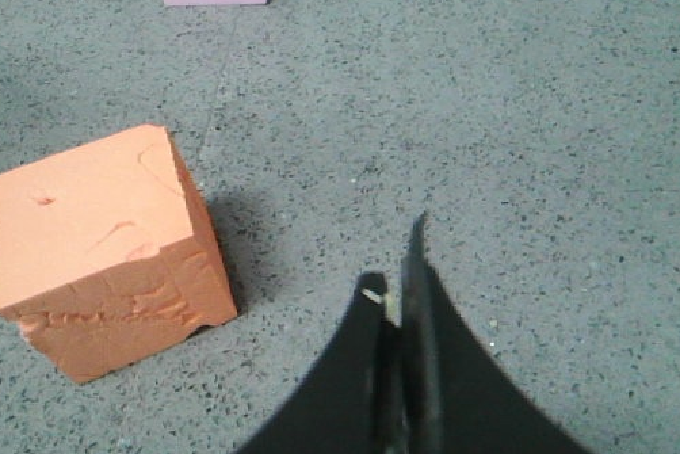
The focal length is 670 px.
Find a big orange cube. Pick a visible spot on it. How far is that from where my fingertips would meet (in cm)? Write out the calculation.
Where the fingertips would meet: pixel (404, 321), depth ≈ 11.7 cm
Big orange cube: pixel (107, 263), depth ≈ 21.5 cm
Ahead = object depth - fingertip depth = 21.5 - 11.7 = 9.8 cm
Right of the fingertips ≈ -9.2 cm
Down from the fingertips ≈ 0.8 cm
Total distance = sqrt(ahead^2 + right^2 + down^2) = sqrt(9.8^2 + (-9.2)^2 + 0.8^2) = 13.5 cm
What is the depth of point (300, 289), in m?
0.270
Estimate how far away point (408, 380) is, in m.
0.095
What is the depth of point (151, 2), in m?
0.411
